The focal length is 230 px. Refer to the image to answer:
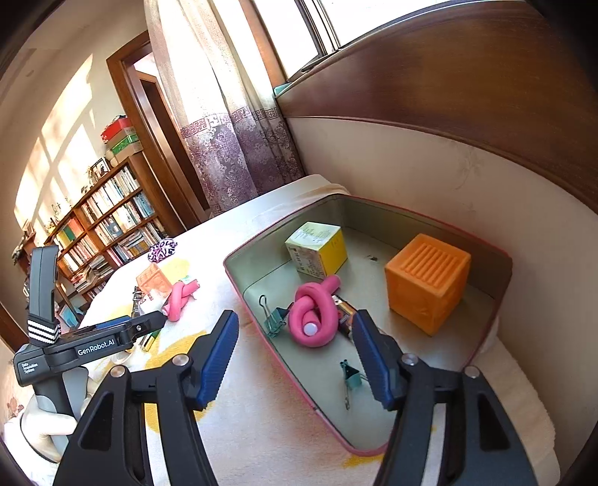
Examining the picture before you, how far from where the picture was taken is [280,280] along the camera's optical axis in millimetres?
288

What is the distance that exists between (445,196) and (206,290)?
1.157ft

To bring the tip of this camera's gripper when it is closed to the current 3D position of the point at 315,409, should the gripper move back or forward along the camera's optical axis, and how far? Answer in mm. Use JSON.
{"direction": "back", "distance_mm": 26}

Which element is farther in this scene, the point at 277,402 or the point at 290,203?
the point at 290,203

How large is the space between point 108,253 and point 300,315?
87.39 inches

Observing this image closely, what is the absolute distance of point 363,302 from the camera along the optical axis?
21.7cm

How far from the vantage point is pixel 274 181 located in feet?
3.30

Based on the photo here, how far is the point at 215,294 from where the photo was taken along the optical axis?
328 mm

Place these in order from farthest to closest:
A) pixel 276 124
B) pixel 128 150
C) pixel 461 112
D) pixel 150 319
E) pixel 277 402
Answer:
pixel 128 150
pixel 276 124
pixel 150 319
pixel 277 402
pixel 461 112

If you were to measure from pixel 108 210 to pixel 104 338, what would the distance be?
1990 mm

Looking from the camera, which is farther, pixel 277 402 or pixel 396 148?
pixel 396 148

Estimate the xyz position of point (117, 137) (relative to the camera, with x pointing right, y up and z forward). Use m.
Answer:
(-1.323, 0.890, 1.177)

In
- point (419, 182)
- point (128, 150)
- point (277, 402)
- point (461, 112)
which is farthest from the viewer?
point (128, 150)

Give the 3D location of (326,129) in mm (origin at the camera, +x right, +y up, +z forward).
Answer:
(78, 296, 483)

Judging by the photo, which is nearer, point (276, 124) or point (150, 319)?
point (150, 319)

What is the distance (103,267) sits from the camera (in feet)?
5.50

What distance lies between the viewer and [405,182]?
0.888ft

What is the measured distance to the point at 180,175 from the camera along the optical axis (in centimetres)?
175.6

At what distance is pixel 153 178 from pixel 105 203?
1.660 feet

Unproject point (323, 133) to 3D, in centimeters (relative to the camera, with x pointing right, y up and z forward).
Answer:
(7.6, 30.5, 51.4)

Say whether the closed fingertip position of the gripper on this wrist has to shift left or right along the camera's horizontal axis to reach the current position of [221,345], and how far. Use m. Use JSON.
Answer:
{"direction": "left", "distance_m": 0.031}

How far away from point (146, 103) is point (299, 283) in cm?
210.2

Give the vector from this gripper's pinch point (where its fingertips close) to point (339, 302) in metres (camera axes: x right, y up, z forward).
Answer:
(0.043, -0.008, 0.084)

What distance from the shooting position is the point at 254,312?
25.9 centimetres

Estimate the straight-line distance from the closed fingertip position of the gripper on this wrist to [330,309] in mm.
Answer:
73

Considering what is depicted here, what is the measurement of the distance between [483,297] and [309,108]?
558mm

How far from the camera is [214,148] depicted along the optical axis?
788 mm
